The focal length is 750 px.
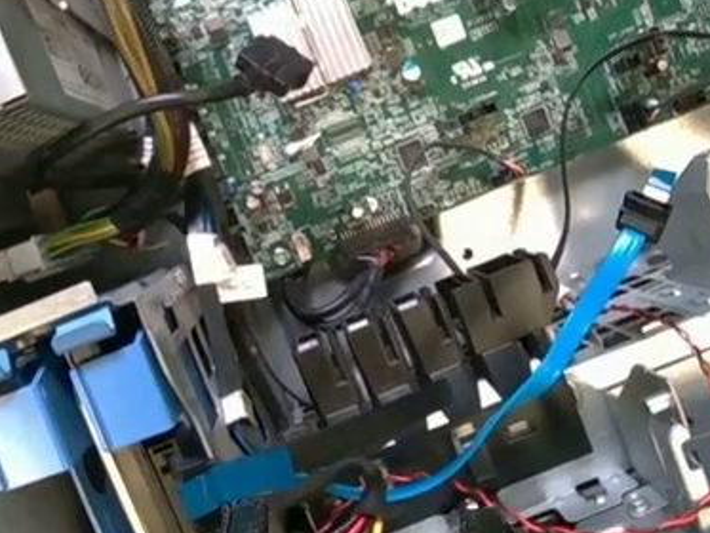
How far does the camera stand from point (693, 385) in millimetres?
278

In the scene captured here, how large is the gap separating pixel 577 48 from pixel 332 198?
0.433 ft

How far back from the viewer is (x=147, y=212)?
0.273 meters

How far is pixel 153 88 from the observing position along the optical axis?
0.256 metres

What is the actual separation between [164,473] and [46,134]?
0.118 metres

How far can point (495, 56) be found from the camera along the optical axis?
0.344 m

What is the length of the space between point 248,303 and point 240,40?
0.120 metres

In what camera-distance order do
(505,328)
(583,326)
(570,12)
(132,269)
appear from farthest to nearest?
(570,12), (132,269), (505,328), (583,326)

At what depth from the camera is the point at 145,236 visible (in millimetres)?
308

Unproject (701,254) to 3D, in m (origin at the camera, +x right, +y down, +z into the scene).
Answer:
(0.132, -0.005, 0.296)

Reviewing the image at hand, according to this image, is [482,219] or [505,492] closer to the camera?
[505,492]

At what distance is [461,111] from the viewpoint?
34.6 cm

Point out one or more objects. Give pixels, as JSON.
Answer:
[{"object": "blue cable", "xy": [589, 299]}]

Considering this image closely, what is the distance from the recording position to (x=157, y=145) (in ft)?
0.866

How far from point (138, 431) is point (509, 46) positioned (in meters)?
0.239

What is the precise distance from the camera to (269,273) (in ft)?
1.131

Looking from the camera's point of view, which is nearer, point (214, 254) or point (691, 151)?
point (214, 254)

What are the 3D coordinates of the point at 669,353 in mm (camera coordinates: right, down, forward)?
(114, 31, 281)
